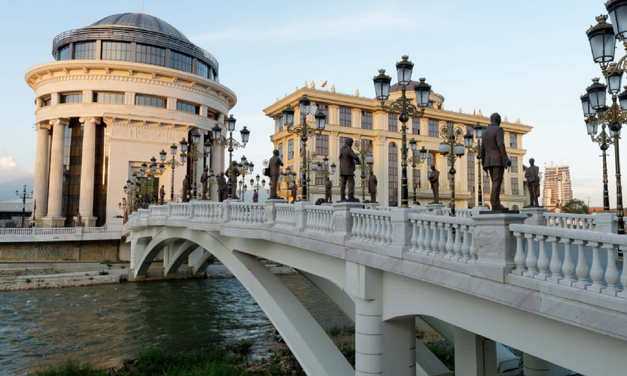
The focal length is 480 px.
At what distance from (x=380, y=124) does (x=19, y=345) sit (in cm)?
4097

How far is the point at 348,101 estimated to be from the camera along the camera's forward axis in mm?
51155

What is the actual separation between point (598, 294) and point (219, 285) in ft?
101

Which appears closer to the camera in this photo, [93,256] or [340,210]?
[340,210]

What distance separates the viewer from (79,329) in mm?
21566

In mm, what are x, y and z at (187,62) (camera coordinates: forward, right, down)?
(55908, -14331, -14470)

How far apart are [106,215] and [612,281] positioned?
49.8 m

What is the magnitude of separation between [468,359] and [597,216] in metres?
4.56

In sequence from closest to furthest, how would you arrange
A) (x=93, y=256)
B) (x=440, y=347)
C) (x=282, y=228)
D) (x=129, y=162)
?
(x=282, y=228) < (x=440, y=347) < (x=93, y=256) < (x=129, y=162)

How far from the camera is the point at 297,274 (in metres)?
38.7

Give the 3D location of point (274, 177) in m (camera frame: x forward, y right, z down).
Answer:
(14.76, -1.15, -0.33)

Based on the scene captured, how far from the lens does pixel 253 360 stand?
661 inches

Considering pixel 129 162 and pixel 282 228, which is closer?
pixel 282 228

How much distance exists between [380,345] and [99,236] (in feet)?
121

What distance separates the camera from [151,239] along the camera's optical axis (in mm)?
32139

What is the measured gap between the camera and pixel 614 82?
9.75 metres

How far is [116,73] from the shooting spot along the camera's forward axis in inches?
1938

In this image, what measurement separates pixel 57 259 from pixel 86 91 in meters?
17.7

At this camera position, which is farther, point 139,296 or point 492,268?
point 139,296

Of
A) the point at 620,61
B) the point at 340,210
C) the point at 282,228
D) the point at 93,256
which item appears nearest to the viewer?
the point at 620,61

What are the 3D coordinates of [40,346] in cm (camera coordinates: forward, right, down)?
(1912, -1012, 589)

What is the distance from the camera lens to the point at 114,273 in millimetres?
33508

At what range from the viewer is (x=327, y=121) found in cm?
5033
